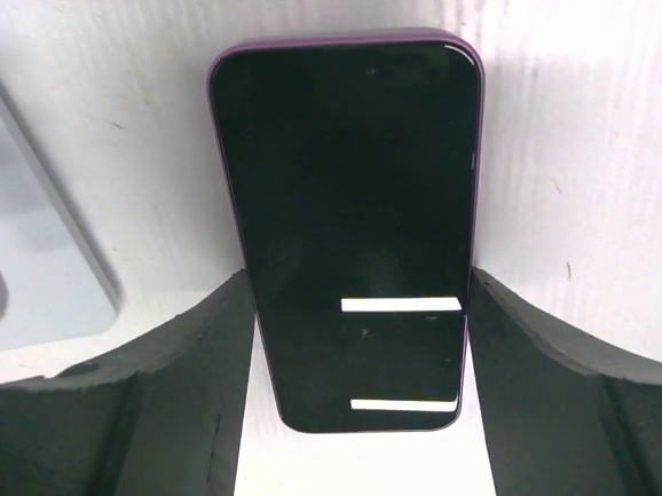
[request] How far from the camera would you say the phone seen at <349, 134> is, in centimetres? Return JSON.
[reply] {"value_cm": 11.3}
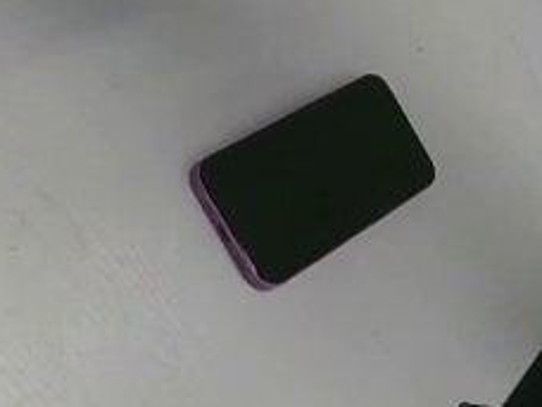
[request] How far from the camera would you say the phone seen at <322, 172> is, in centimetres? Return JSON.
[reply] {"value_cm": 47.7}
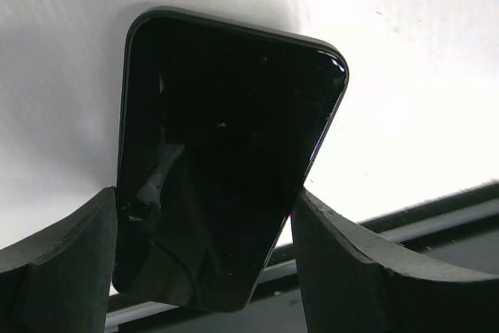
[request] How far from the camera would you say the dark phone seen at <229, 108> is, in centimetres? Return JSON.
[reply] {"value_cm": 11.3}
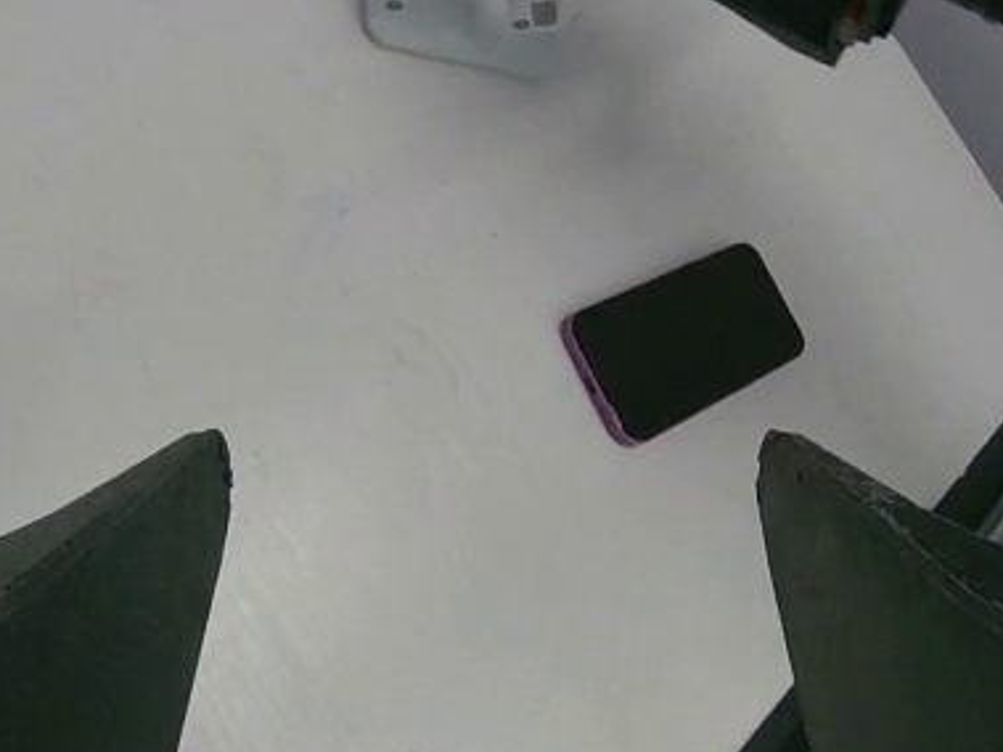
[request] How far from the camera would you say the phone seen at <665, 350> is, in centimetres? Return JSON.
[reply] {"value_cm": 51.8}
